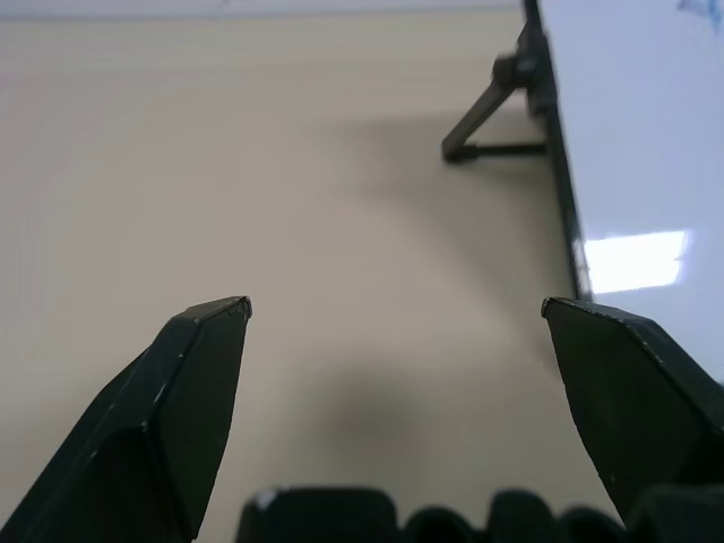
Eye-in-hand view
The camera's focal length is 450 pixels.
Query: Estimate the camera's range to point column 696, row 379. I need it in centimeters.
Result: about 6.4 cm
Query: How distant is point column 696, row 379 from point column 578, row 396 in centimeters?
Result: about 2.6 cm
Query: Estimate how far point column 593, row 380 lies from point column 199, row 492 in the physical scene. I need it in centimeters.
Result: about 7.2 cm
